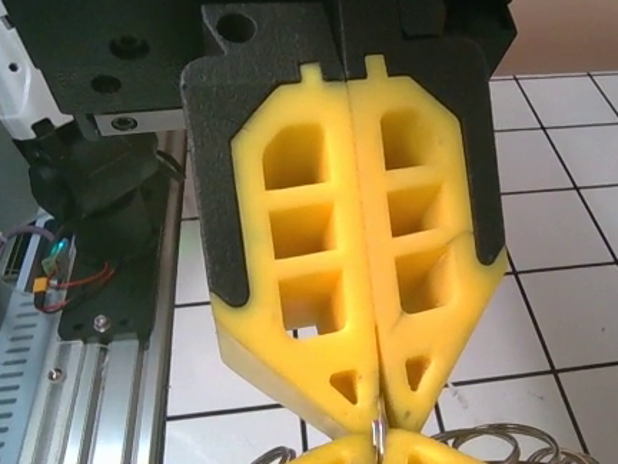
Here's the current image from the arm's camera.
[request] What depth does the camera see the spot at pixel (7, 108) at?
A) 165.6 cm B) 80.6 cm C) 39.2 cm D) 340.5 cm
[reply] C)
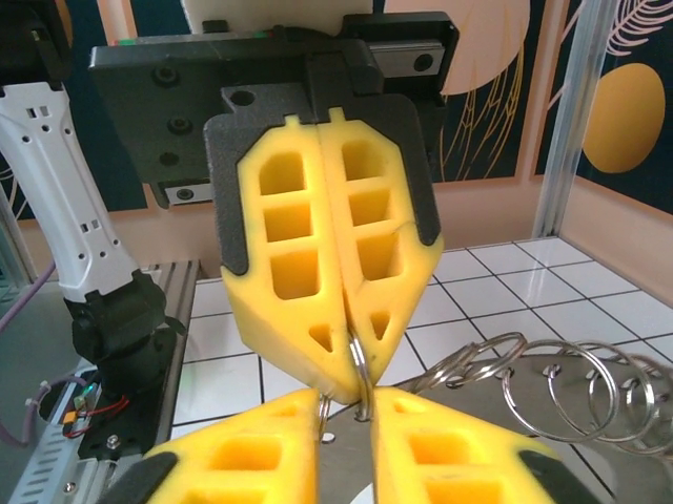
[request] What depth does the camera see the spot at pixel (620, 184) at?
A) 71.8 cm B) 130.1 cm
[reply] A)
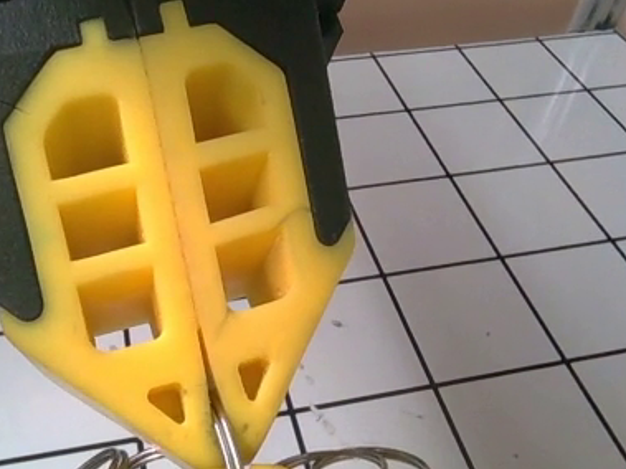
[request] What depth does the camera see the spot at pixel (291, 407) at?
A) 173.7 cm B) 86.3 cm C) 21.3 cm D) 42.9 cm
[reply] D)
